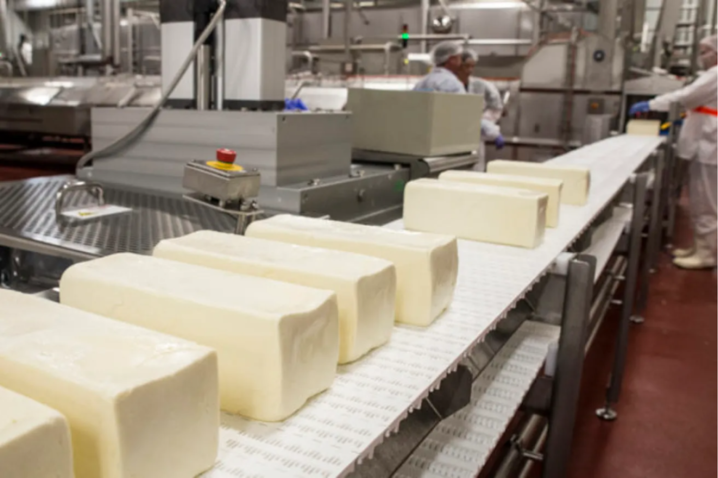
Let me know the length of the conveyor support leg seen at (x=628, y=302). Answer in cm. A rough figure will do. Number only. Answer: 85
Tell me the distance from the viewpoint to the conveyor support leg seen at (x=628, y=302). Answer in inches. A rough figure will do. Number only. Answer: 132
